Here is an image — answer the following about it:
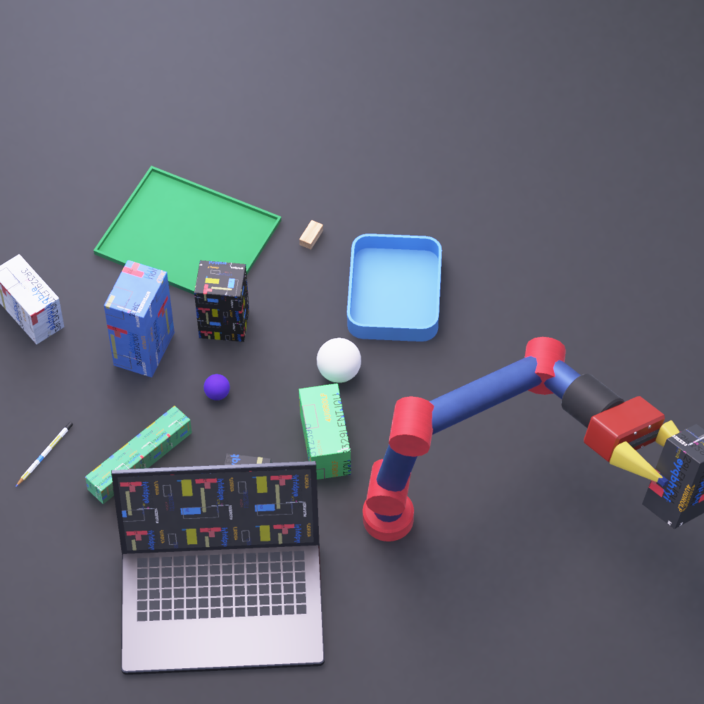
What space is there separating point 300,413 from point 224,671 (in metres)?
0.479

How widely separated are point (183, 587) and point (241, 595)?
0.093 m

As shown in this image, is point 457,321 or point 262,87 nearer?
point 457,321

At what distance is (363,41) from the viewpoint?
4333 millimetres

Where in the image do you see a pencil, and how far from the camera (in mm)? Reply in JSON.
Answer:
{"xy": [45, 453], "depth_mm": 3839}

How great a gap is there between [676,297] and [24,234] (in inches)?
44.27

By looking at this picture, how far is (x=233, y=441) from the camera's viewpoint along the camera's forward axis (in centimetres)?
385.8

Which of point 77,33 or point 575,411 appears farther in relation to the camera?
point 77,33

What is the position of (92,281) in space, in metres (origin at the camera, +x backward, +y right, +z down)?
(-4.037, -0.443, -0.120)

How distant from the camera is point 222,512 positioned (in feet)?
12.033

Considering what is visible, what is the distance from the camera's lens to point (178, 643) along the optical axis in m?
3.641

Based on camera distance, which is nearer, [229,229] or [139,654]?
[139,654]

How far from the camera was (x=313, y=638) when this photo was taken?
11.957 ft

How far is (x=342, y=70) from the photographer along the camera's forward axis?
4.296m

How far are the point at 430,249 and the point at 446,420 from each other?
1.944 ft

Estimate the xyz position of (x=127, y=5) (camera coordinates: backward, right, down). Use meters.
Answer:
(-4.387, -0.416, -0.643)

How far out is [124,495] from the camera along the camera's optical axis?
3.630 meters

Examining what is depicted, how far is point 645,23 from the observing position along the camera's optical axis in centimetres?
435.3
